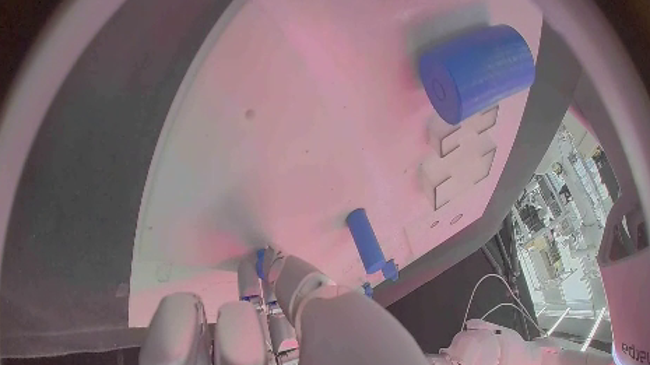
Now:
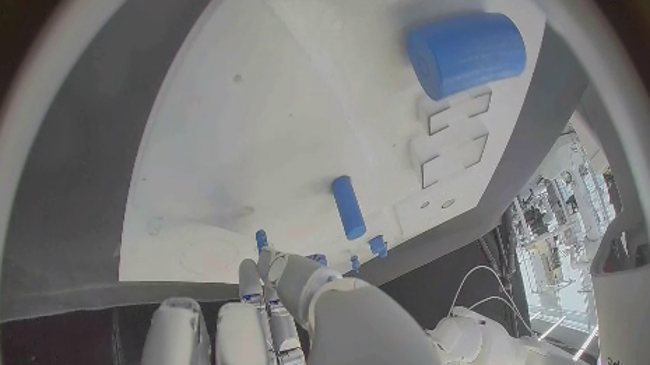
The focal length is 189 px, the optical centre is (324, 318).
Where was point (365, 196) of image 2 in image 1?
[377, 224]
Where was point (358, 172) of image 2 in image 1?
[371, 201]
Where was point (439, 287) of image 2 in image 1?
[448, 301]
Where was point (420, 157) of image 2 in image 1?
[432, 180]
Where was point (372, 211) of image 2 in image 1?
[384, 238]
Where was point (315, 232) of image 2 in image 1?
[328, 264]
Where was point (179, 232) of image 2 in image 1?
[190, 275]
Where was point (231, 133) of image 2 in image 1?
[244, 170]
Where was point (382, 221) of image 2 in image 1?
[393, 245]
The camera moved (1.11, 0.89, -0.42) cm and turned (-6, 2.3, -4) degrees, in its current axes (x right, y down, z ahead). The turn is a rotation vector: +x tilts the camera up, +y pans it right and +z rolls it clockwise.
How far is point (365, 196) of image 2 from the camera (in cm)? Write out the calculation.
Same point in image 1: (377, 224)
Lens distortion: too large to triangulate
Estimated depth ~ 17.6 cm
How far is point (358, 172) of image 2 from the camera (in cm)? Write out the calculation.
Same point in image 1: (371, 201)
Lens distortion: too large to triangulate
Estimated depth ~ 14.2 cm
